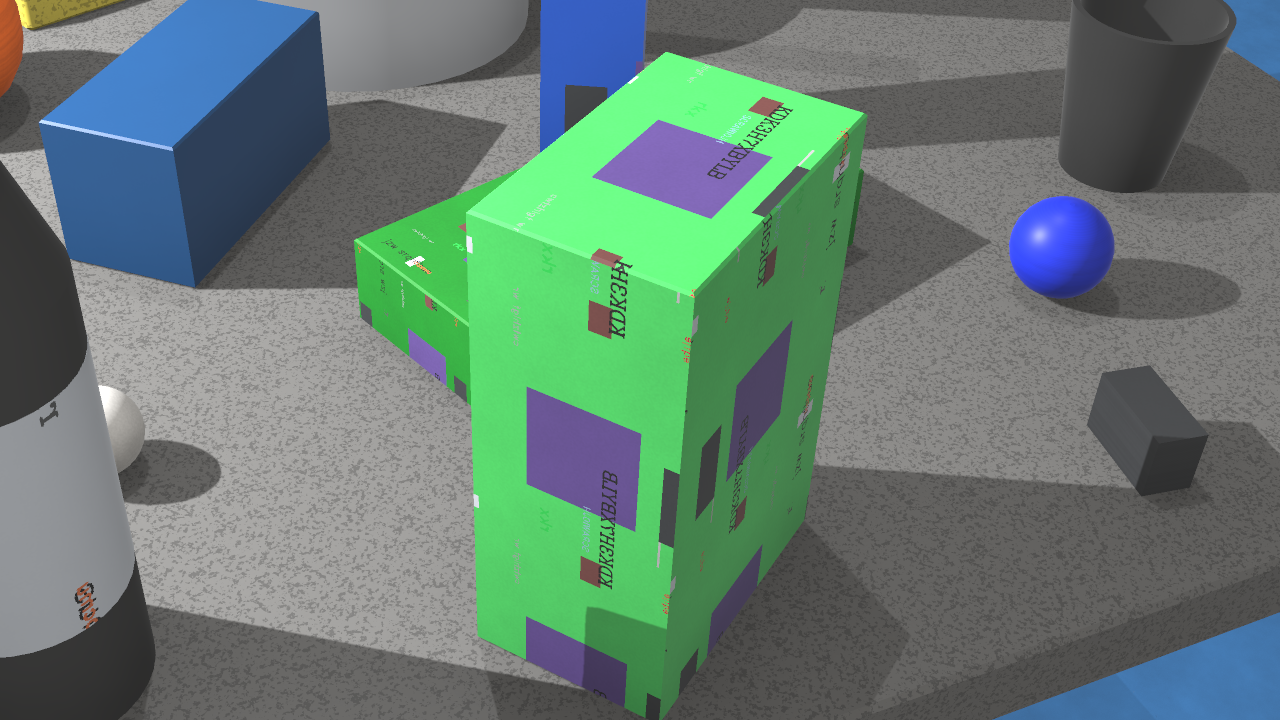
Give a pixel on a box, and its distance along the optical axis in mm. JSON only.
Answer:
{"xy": [652, 370], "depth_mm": 373}

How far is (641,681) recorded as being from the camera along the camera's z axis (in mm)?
441

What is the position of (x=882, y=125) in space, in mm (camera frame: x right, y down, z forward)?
(111, -107, 721)

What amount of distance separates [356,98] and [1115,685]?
94.8cm

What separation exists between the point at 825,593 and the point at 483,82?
0.342m

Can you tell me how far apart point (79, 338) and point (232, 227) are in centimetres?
24.3

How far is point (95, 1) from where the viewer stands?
0.769 meters

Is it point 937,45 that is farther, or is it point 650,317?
point 937,45

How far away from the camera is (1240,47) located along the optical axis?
235.2cm

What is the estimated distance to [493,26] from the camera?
2.433ft

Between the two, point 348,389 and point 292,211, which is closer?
point 348,389

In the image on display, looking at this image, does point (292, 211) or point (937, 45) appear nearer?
point (292, 211)

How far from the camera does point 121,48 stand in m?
0.744

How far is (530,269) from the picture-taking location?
0.375 meters

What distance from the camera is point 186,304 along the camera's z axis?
23.31 inches

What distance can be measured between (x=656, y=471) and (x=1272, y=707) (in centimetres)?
115.2

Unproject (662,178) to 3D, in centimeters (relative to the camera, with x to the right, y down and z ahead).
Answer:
(0.6, -4.5, 39.1)

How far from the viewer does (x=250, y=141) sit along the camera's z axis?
2.022ft

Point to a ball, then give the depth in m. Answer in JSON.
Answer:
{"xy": [1061, 247], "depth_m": 0.594}
